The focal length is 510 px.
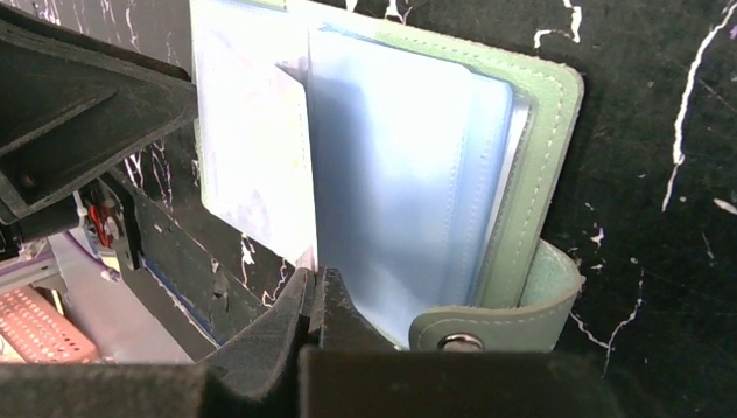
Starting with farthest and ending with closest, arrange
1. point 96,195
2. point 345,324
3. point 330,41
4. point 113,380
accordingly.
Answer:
point 96,195 > point 330,41 > point 345,324 > point 113,380

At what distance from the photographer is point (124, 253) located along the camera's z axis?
0.398 metres

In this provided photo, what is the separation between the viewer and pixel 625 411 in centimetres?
3.2

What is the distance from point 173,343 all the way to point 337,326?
353mm

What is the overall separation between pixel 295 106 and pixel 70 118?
0.282ft

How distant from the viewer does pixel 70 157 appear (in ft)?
0.604

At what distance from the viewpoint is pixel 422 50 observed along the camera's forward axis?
13.1 centimetres

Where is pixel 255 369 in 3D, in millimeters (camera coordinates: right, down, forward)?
(-16, 23, 72)

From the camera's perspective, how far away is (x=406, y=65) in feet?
0.428

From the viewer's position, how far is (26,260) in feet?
2.280

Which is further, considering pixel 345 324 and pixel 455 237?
pixel 455 237

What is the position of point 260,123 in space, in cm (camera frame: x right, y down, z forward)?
(-3.9, -3.1, 18.2)

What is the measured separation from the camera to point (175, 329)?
37.7 cm

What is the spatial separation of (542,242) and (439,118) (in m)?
0.040

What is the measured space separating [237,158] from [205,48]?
0.141 ft

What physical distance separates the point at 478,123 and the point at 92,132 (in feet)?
0.478

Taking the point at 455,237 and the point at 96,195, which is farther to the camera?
the point at 96,195

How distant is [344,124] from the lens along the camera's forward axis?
0.152m

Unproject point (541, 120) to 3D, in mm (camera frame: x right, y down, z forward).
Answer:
(38, -19, 114)

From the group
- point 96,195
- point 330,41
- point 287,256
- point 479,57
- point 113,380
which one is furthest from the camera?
point 96,195

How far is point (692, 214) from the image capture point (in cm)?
10.3

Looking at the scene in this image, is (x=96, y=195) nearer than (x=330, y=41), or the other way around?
(x=330, y=41)
